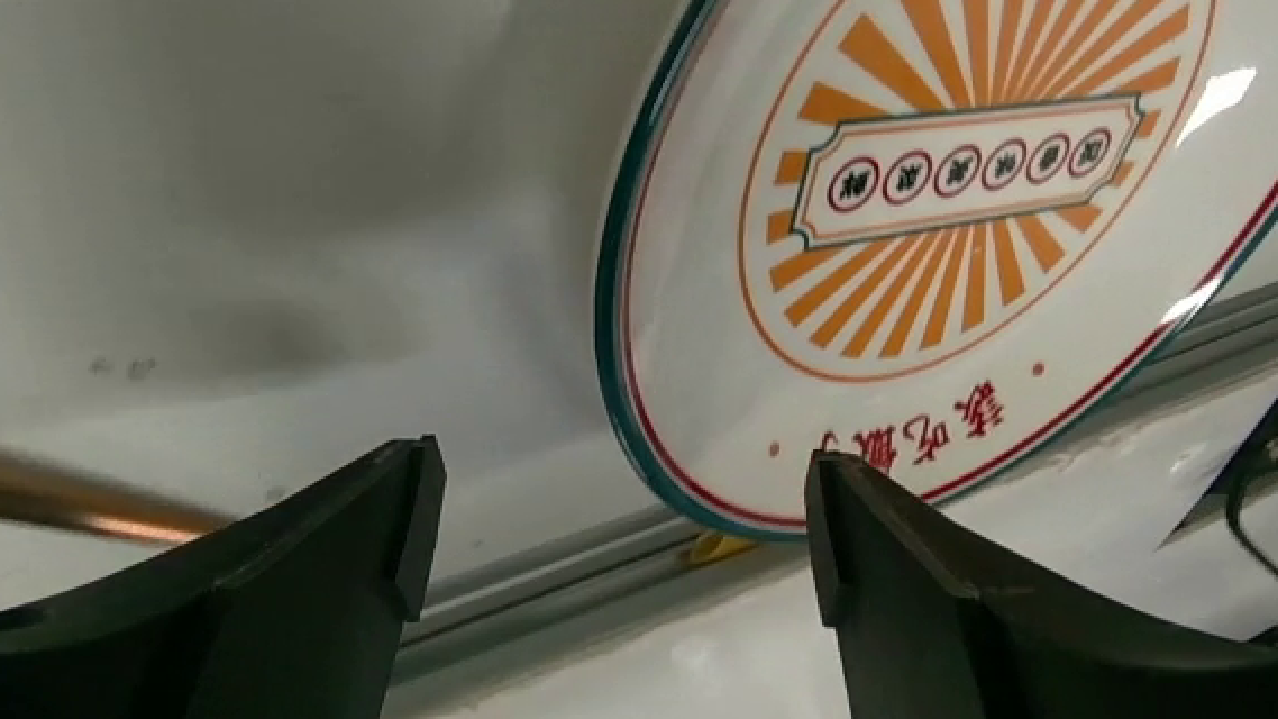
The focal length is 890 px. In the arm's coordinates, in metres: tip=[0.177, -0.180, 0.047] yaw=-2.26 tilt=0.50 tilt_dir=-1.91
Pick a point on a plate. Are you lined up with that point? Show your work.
Plate: pixel (996, 84)
Spot straight below the gripper: (537, 338)
Offset right in the picture ~ 0.104 m
Offset up in the picture ~ 0.034 m
Picture right, in the arm's axes = (cos(yaw), sin(yaw)) = (cos(-2.26), sin(-2.26)) = (-0.636, -0.772)
Picture up, in the arm's axes = (-sin(yaw), cos(yaw)) = (0.772, -0.636)
Move = offset right * picture right + offset up * picture up = 0.104 * (-0.636, -0.772) + 0.034 * (0.772, -0.636) = (-0.040, -0.102) m
Target = tip + move = (0.177, -0.180) + (-0.040, -0.102) = (0.137, -0.282) m
Distance to move = sqrt((-0.040)**2 + (-0.102)**2) = 0.110 m
Lined up (within 0.02 m)? 0.110 >= 0.02, so no
